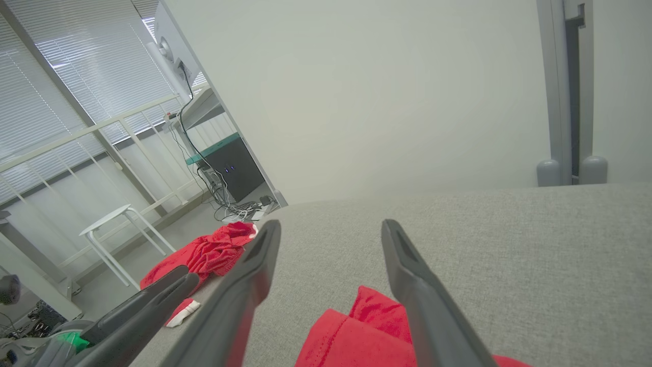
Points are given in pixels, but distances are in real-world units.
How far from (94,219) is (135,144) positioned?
92.4 centimetres

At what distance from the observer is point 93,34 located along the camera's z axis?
2511mm

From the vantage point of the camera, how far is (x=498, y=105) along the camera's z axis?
0.501 meters

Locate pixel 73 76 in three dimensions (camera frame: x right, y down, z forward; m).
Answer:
(-2.590, -1.331, 2.460)

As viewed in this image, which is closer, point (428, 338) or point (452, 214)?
point (428, 338)

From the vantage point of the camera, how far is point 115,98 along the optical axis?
8.844 ft

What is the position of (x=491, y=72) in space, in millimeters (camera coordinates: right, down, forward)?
(324, -258, 477)

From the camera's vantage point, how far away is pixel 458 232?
261 millimetres

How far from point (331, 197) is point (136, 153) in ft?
9.355

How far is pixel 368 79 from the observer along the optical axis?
62.7cm

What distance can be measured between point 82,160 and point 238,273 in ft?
11.867

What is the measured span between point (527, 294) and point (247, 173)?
95.55 inches

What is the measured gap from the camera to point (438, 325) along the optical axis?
6.2 cm

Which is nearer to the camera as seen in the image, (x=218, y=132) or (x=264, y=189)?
(x=264, y=189)

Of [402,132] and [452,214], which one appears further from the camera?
[402,132]

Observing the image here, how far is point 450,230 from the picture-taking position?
0.269 metres

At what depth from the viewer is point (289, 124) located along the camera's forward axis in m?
0.880
